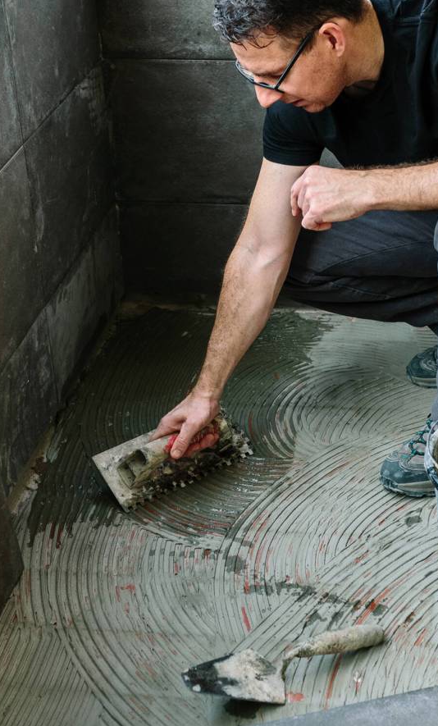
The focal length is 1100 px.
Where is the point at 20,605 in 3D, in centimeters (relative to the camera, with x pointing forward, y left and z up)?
(214, 39, -47)

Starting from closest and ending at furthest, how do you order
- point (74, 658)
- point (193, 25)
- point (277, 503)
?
point (74, 658) < point (277, 503) < point (193, 25)

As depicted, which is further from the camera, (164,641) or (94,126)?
(94,126)

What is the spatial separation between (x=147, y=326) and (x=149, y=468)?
2.83 feet

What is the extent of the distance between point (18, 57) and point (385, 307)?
100 centimetres

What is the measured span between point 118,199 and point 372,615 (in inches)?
61.6

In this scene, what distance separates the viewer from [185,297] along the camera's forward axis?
10.7ft

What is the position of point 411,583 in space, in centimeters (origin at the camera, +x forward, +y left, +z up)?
(214, -38, -43)

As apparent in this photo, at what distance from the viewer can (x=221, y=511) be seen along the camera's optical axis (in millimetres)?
2377

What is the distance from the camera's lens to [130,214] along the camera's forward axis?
318 cm

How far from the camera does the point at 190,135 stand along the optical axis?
3.04m

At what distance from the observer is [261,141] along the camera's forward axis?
9.93 ft

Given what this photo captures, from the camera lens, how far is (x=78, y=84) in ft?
9.26

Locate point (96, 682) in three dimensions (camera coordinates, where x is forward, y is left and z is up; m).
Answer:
(1.95, 0.22, -0.57)

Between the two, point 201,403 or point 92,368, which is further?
point 92,368

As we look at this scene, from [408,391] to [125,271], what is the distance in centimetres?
99

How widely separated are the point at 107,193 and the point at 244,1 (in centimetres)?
117

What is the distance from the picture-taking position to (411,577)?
2.15 m

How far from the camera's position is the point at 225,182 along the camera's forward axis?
308 cm

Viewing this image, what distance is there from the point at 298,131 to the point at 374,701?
1177 millimetres

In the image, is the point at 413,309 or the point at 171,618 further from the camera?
the point at 413,309

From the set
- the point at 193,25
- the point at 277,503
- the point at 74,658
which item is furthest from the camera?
the point at 193,25

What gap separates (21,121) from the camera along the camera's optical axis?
2.45 m
